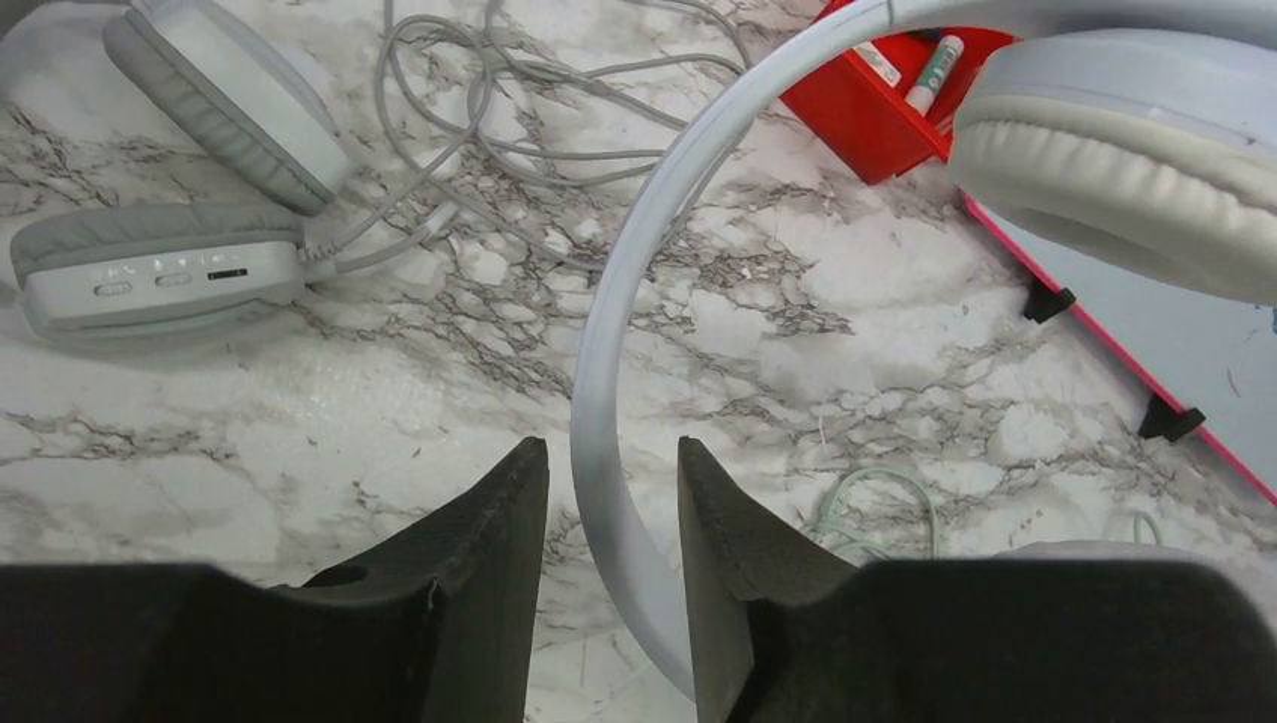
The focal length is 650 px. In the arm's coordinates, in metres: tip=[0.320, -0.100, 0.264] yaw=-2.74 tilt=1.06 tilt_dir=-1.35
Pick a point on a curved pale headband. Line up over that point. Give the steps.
Curved pale headband: at (640, 579)
Spot straight below the gripper: (613, 451)
Error right in the picture ≈ 0.009 m
Error up in the picture ≈ -0.030 m
Picture right, in the arm's axes = (cos(yaw), sin(yaw)) = (cos(-2.74), sin(-2.74)) = (-0.920, -0.391)
Picture up, in the arm's axes = (-sin(yaw), cos(yaw)) = (0.391, -0.920)
Move = error right × picture right + error up × picture up = 0.009 × (-0.920, -0.391) + (-0.030) × (0.391, -0.920) = (-0.020, 0.024) m
Target = tip + move = (0.320, -0.100) + (-0.020, 0.024) = (0.300, -0.076) m
Length of the move = √((-0.020)² + 0.024²) = 0.031 m
Lined up before the move (within 0.02 m)? 0.031 ≥ 0.02, so no
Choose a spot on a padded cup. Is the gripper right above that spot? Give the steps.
Padded cup: at (104, 234)
Spot straight below the gripper: (613, 451)
Error right in the picture ≈ -0.170 m
Error up in the picture ≈ 0.091 m
Picture right, in the arm's axes = (cos(yaw), sin(yaw)) = (cos(-2.74), sin(-2.74)) = (-0.920, -0.391)
Picture up, in the arm's axes = (-sin(yaw), cos(yaw)) = (0.391, -0.920)
Move = error right × picture right + error up × picture up = -0.170 × (-0.920, -0.391) + 0.091 × (0.391, -0.920) = (0.192, -0.017) m
Target = tip + move = (0.320, -0.100) + (0.192, -0.017) = (0.512, -0.117) m
Length of the move = √(0.192² + (-0.017)²) = 0.193 m
Lined up (within 0.02 m)? 0.193 ≥ 0.02, so no
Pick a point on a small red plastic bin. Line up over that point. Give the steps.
Small red plastic bin: at (844, 101)
Spot straight below the gripper: (613, 451)
Error right in the picture ≈ 0.212 m
Error up in the picture ≈ 0.241 m
Picture right, in the arm's axes = (cos(yaw), sin(yaw)) = (cos(-2.74), sin(-2.74)) = (-0.920, -0.391)
Picture up, in the arm's axes = (-sin(yaw), cos(yaw)) = (0.391, -0.920)
Move = error right × picture right + error up × picture up = 0.212 × (-0.920, -0.391) + 0.241 × (0.391, -0.920) = (-0.101, -0.305) m
Target = tip + move = (0.320, -0.100) + (-0.101, -0.305) = (0.219, -0.405) m
Length of the move = √((-0.101)² + (-0.305)²) = 0.321 m
Lined up before the move (within 0.02 m)? 0.321 ≥ 0.02, so no
